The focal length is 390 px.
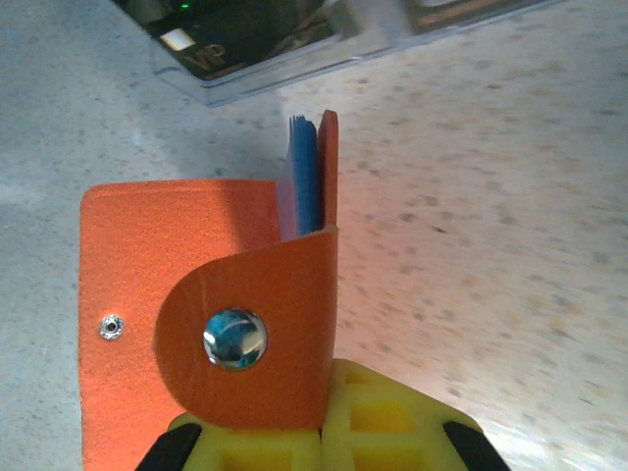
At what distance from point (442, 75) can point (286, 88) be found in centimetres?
6.6

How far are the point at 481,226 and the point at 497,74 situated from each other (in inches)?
1.90

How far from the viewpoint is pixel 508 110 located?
0.12 m

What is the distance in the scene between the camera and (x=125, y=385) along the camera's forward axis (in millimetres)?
122

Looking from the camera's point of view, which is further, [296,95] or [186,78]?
[186,78]

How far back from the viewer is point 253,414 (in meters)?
0.06

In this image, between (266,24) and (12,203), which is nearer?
(266,24)

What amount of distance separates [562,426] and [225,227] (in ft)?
0.41

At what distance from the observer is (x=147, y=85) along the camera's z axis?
21.7 centimetres

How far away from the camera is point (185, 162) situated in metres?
0.20

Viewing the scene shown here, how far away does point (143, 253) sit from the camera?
13.4 cm

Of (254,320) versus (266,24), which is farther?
(266,24)

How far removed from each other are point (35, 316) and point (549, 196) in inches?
13.65

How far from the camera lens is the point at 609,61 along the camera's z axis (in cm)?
10.5

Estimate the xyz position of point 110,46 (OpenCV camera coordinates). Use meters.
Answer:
(-0.128, -0.121, 0.238)

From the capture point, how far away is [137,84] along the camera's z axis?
0.730 feet

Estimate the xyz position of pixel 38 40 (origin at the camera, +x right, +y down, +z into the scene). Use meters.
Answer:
(-0.211, -0.152, 0.290)

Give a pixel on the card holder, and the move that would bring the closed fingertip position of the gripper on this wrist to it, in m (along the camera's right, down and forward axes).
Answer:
(196, 294), offset (-0.020, -0.026, -0.032)
